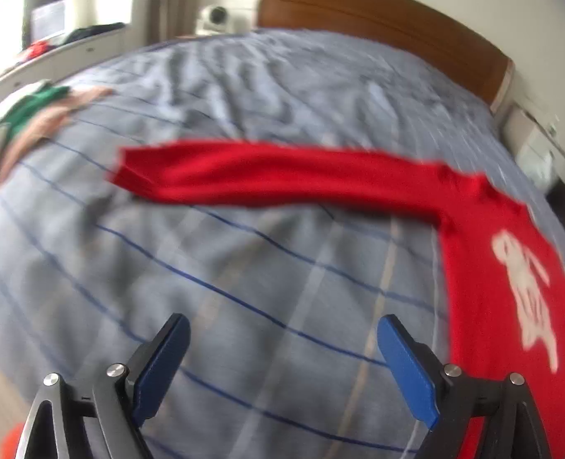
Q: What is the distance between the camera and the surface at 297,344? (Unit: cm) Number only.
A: 13.9
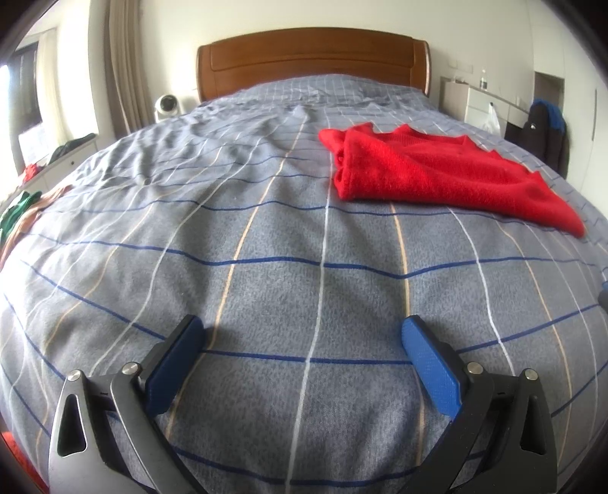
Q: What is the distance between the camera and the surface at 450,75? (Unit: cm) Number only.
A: 122.2
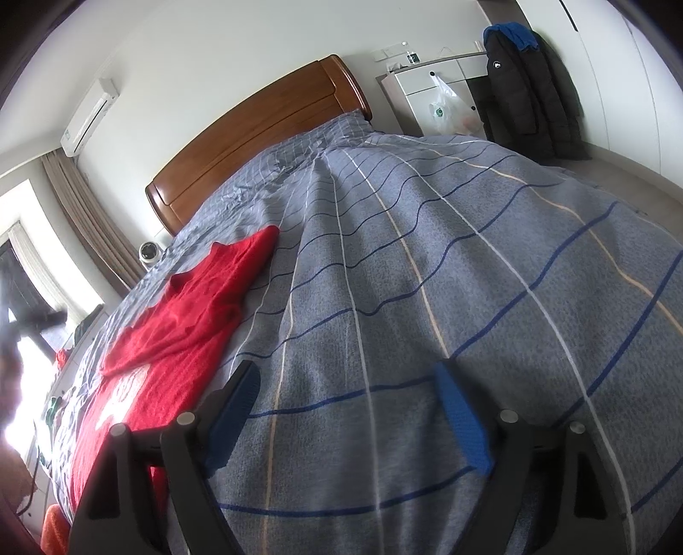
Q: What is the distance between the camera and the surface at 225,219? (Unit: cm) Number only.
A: 90.7
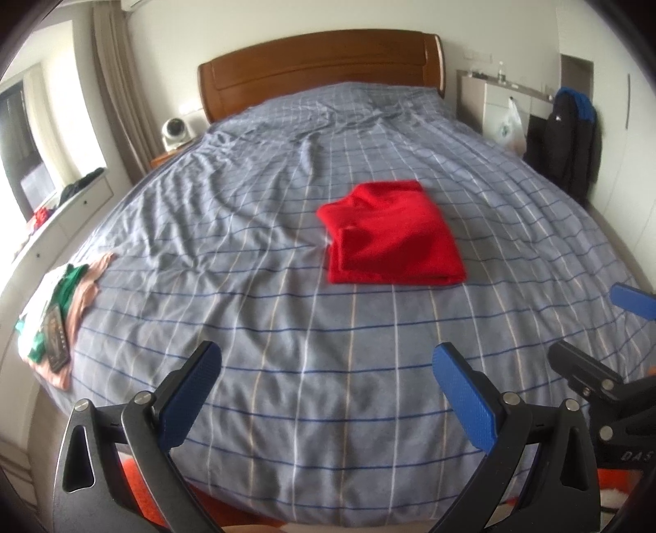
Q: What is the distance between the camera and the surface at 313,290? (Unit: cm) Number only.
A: 33.1
